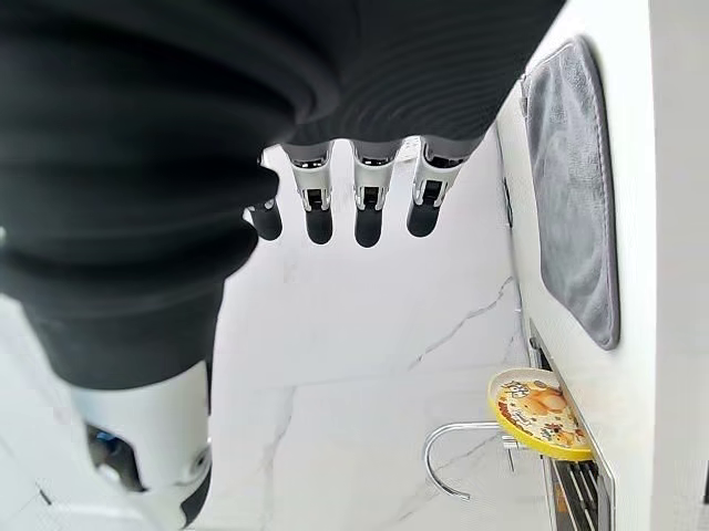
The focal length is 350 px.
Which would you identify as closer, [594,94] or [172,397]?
[172,397]

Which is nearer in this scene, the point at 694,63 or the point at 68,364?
the point at 68,364

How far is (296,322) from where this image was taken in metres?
0.92

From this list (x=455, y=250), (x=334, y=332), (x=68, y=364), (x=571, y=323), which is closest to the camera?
(x=68, y=364)

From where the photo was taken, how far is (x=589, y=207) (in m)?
0.27

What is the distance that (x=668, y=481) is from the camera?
28.7 cm

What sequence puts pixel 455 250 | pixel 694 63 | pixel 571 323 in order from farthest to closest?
pixel 455 250 → pixel 571 323 → pixel 694 63

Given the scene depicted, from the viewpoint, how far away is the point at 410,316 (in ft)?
2.70

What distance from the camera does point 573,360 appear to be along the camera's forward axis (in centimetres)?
42.6

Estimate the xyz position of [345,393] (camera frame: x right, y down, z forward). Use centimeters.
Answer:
(2.0, 30.9, 97.1)

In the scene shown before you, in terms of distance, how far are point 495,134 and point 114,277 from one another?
2.348ft

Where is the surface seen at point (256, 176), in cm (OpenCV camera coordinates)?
(-1.6, -2.0, 6.7)

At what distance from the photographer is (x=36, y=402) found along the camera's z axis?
91.1 cm

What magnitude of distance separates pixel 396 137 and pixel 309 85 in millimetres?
35

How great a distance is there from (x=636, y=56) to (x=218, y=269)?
243 millimetres

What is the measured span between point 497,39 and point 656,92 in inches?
7.39

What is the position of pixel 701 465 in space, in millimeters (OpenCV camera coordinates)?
(298, 150, 279)

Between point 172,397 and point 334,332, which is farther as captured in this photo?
point 334,332

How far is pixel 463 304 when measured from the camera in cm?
78.0

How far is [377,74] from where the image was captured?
0.07m

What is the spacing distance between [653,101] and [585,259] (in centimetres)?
13.9

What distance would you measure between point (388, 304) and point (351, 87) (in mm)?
770

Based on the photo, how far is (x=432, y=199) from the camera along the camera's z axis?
0.16 m
